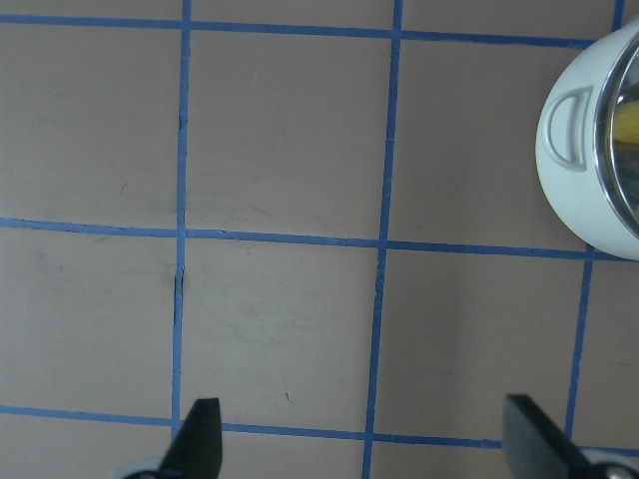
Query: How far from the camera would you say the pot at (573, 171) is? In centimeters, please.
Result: 42.1 centimeters.
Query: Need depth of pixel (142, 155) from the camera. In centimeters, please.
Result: 54.1 centimeters.
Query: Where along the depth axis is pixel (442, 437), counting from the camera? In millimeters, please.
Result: 562 millimeters.
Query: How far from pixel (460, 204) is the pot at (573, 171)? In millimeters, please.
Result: 135 millimeters.
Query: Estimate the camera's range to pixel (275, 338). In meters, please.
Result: 0.557 meters.
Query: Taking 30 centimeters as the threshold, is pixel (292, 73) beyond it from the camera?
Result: Yes.
